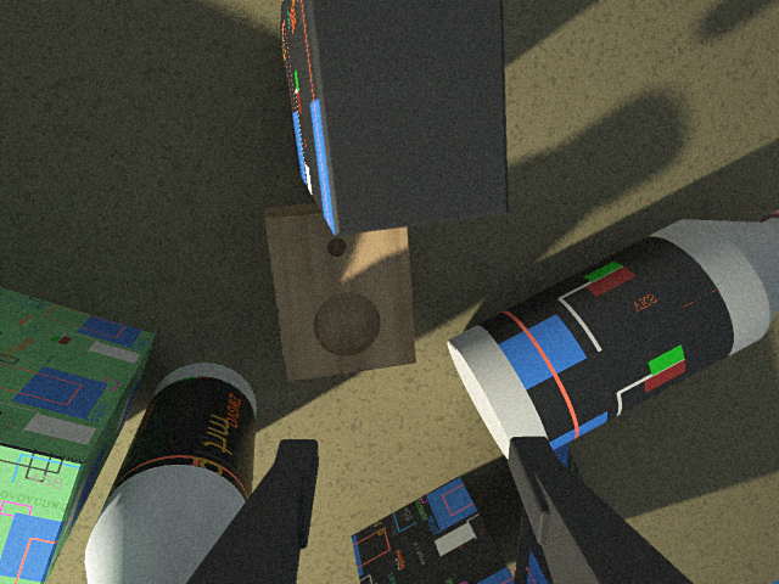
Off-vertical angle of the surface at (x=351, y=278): 90°
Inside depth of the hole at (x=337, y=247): 0.005 metres
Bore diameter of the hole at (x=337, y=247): 0.008 metres
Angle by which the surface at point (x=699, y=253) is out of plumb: 34°
